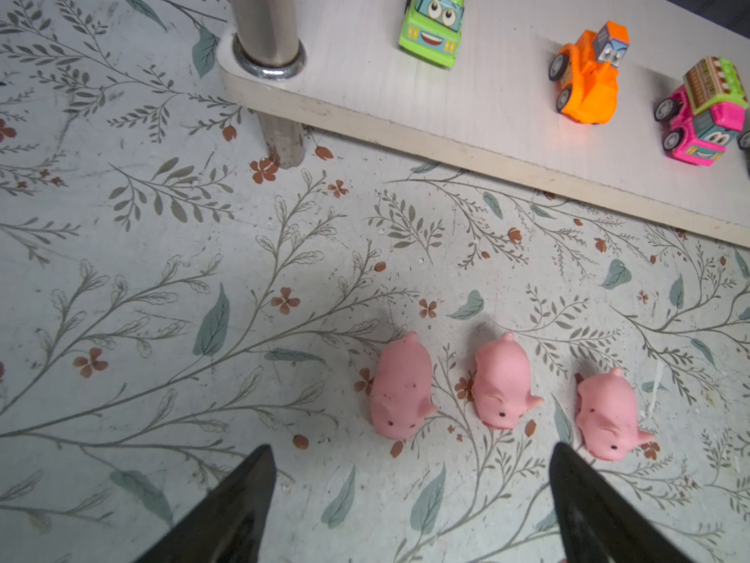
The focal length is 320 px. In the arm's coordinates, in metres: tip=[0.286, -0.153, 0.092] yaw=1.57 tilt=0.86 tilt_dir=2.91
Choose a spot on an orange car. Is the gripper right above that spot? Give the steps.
Orange car: at (585, 63)
Going straight down, the gripper lands at: (370, 442)
Offset right in the picture ≈ 0.097 m
Offset up in the picture ≈ 0.177 m
Picture right, in the arm's axes = (cos(yaw), sin(yaw)) = (cos(1.57), sin(1.57)) = (0.001, 1.000)
Picture up, in the arm's axes = (-sin(yaw), cos(yaw)) = (-1.000, 0.001)
Move = offset right * picture right + offset up * picture up = 0.097 * (0.001, 1.000) + 0.177 * (-1.000, 0.001) = (-0.177, 0.097) m
Goal = tip + move = (0.286, -0.153) + (-0.177, 0.097) = (0.109, -0.056) m
Distance to move = sqrt((-0.177)^2 + 0.097^2) = 0.202 m
Lined up (within 0.02 m)? 0.202 >= 0.02, so no
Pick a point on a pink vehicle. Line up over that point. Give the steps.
Pink vehicle: at (703, 112)
Going straight down, the gripper lands at: (370, 442)
Offset right in the picture ≈ 0.175 m
Offset up in the picture ≈ 0.163 m
Picture right, in the arm's axes = (cos(yaw), sin(yaw)) = (cos(1.57), sin(1.57)) = (0.001, 1.000)
Picture up, in the arm's axes = (-sin(yaw), cos(yaw)) = (-1.000, 0.001)
Move = offset right * picture right + offset up * picture up = 0.175 * (0.001, 1.000) + 0.163 * (-1.000, 0.001) = (-0.163, 0.175) m
Goal = tip + move = (0.286, -0.153) + (-0.163, 0.175) = (0.123, 0.022) m
Distance to move = sqrt((-0.163)^2 + 0.175^2) = 0.239 m
Already lined up (within 0.02 m)? 0.239 >= 0.02, so no
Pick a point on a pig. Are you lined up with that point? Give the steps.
Pig: at (500, 390)
Going straight down, the gripper lands at: (370, 442)
Offset right in the picture ≈ 0.066 m
Offset up in the picture ≈ 0.023 m
Picture right, in the arm's axes = (cos(yaw), sin(yaw)) = (cos(1.57), sin(1.57)) = (0.001, 1.000)
Picture up, in the arm's axes = (-sin(yaw), cos(yaw)) = (-1.000, 0.001)
Move = offset right * picture right + offset up * picture up = 0.066 * (0.001, 1.000) + 0.023 * (-1.000, 0.001) = (-0.023, 0.066) m
Goal = tip + move = (0.286, -0.153) + (-0.023, 0.066) = (0.263, -0.087) m
Distance to move = sqrt((-0.023)^2 + 0.066^2) = 0.070 m
Lined up (within 0.02 m)? 0.070 >= 0.02, so no
